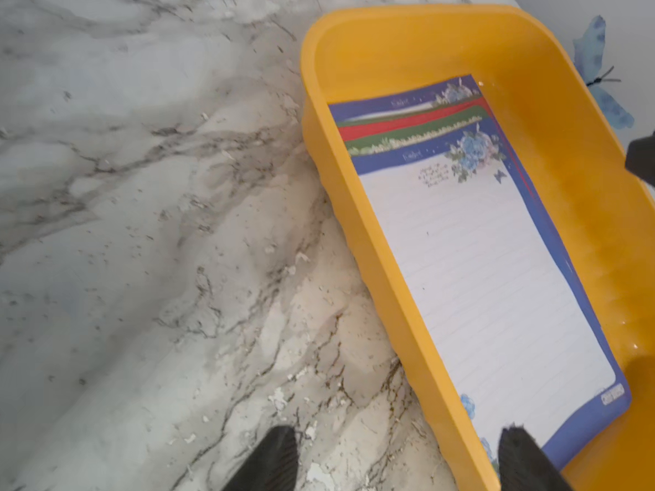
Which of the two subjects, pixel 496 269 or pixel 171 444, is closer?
pixel 171 444

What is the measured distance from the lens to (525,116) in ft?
1.03

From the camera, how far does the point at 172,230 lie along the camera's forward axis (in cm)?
23.2

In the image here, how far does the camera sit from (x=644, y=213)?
0.26 meters

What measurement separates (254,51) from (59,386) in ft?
0.73

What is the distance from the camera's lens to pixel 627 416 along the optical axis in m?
0.26

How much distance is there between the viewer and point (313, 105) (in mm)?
196

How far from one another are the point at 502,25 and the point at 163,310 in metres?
0.31

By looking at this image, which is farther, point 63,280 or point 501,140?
point 501,140

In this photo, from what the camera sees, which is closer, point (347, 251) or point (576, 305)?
point (347, 251)

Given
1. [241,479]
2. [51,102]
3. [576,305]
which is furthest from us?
[576,305]

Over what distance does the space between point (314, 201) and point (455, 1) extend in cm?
29.0

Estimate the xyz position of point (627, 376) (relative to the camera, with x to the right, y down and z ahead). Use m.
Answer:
(0.260, 0.107, 0.286)

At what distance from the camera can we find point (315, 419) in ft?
0.73

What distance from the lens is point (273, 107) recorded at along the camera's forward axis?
0.898 feet

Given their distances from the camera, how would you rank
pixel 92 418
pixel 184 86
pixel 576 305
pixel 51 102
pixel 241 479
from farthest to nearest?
pixel 576 305 → pixel 184 86 → pixel 51 102 → pixel 92 418 → pixel 241 479

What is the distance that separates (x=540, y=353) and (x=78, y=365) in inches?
11.20

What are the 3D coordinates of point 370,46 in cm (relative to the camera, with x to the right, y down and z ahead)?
(3.0, -12.7, 24.7)

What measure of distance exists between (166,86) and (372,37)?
135 millimetres

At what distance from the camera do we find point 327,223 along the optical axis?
0.26 meters

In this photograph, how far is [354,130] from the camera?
272 millimetres

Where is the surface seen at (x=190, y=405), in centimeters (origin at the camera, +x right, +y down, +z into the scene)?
(-6.7, 7.6, 20.9)

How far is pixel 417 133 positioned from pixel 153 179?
18.5 centimetres
